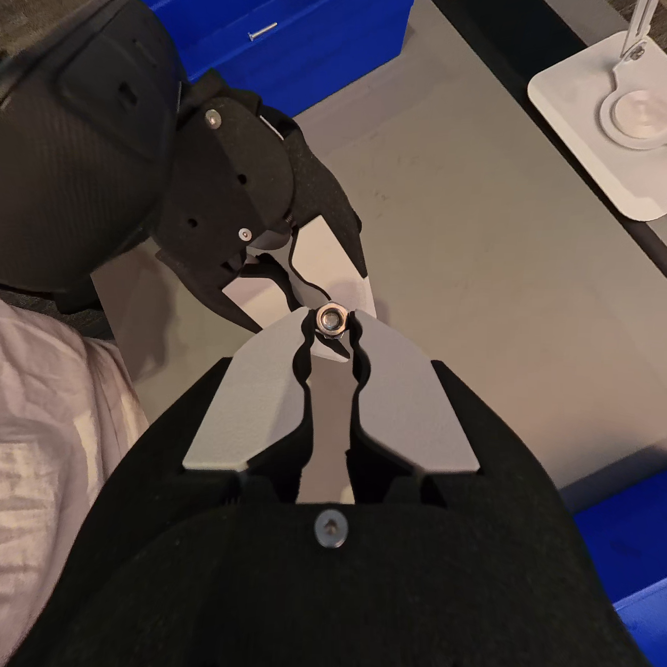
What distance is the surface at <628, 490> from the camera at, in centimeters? 26.7
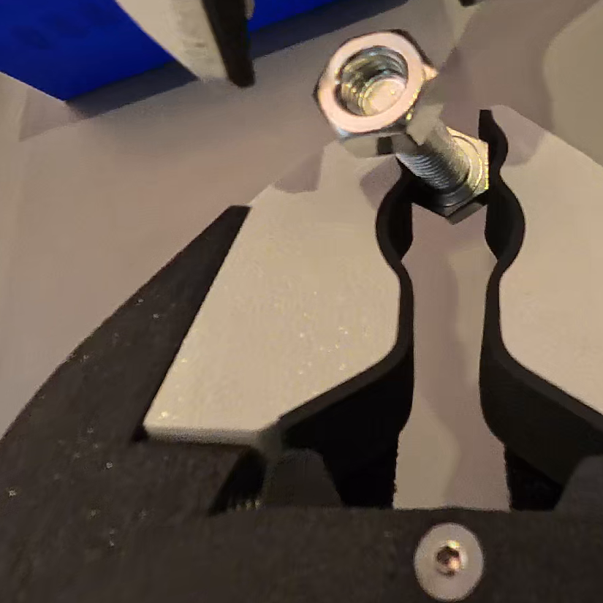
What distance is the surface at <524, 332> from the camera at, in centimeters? 7.3
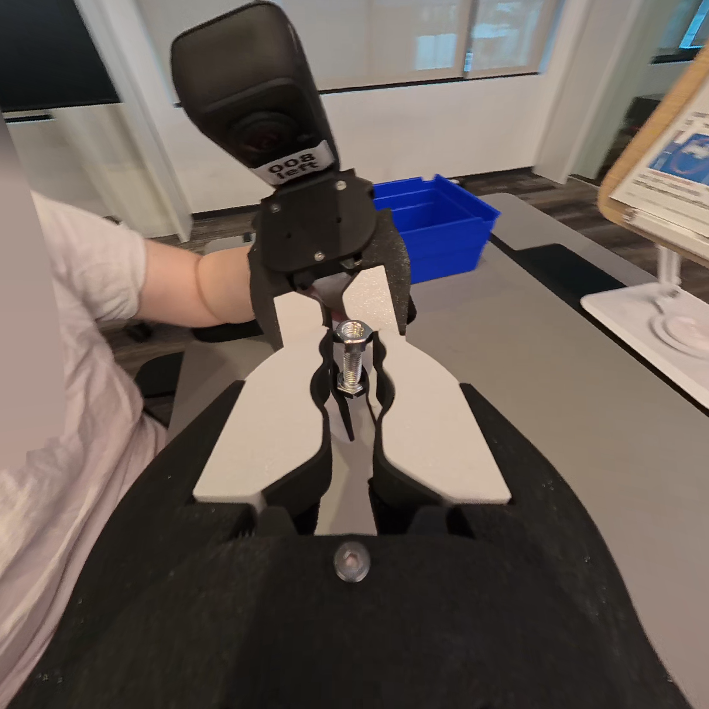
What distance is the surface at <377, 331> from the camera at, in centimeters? 12.2
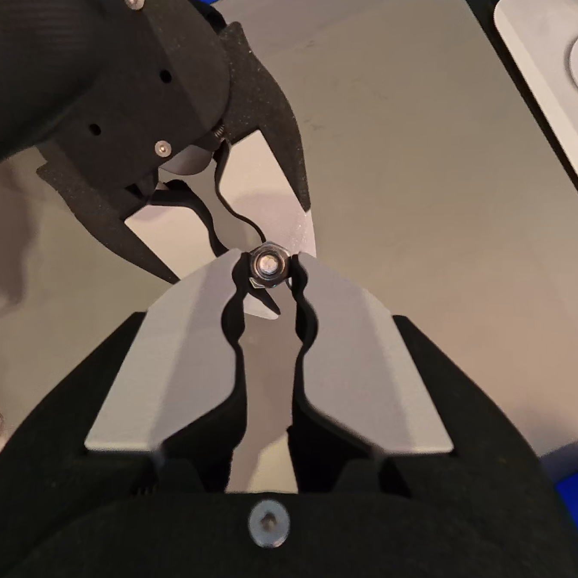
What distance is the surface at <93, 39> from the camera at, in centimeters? 4.6
